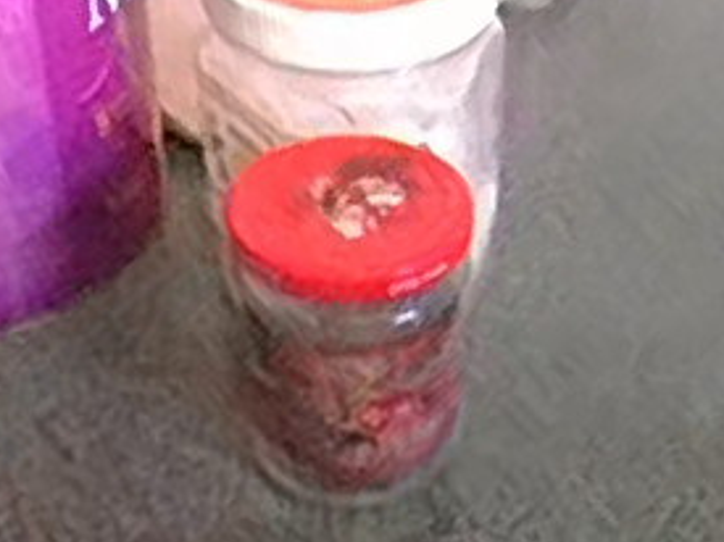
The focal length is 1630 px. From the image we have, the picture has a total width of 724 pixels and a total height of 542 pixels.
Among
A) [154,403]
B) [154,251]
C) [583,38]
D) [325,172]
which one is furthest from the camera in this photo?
[583,38]

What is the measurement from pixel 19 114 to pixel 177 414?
10.1cm

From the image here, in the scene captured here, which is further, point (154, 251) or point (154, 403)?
point (154, 251)

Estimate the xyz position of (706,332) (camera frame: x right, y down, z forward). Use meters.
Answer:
(0.114, 0.021, 0.530)

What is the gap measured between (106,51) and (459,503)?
178 millimetres

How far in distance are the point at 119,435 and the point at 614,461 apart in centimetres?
14.9

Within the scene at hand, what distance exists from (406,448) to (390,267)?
0.202ft

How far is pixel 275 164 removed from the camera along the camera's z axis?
0.449m

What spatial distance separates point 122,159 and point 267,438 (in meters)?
0.116

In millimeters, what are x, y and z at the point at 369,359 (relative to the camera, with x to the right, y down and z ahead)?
(2, 23, 435)

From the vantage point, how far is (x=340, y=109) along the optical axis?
0.493m

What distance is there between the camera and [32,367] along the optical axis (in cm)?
52.1

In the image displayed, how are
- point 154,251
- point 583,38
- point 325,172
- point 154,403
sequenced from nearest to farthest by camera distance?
point 325,172, point 154,403, point 154,251, point 583,38

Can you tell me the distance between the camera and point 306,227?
0.429 metres

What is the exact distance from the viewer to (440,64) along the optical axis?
18.77 inches

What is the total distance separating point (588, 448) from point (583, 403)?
0.021 meters

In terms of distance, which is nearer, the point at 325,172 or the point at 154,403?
the point at 325,172

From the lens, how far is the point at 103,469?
487mm

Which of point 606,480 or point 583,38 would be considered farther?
point 583,38

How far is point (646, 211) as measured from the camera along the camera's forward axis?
587 millimetres

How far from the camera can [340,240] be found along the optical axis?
0.425 m

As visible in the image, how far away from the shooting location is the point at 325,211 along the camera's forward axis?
17.16 inches

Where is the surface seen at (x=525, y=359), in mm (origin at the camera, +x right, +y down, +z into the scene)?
(52, 28, 518)
